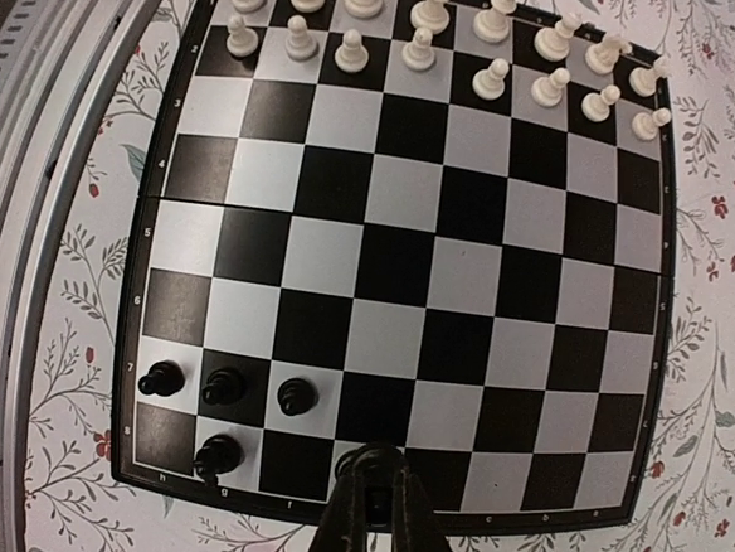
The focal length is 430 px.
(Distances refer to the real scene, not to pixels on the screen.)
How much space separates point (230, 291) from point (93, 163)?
114 millimetres

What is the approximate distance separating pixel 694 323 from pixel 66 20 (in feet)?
1.455

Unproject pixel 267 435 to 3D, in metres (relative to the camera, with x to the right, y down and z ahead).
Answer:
(-0.044, 0.070, 0.178)

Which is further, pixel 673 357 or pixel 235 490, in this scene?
pixel 673 357

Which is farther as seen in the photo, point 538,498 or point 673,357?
point 673,357

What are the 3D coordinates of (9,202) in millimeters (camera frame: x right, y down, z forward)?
(-214, -43, 193)

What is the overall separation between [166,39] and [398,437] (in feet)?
0.801

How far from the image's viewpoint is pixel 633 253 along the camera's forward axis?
19.2 centimetres

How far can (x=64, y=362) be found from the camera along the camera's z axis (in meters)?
0.190

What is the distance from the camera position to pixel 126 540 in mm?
186

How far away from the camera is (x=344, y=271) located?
184 millimetres

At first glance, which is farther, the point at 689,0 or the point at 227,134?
the point at 689,0

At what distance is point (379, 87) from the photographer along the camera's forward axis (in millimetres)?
189

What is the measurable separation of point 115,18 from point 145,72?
0.056 meters

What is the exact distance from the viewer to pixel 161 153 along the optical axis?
18.3 cm

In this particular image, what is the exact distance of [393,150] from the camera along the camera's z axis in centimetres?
18.7

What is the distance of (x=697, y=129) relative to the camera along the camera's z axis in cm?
21.7
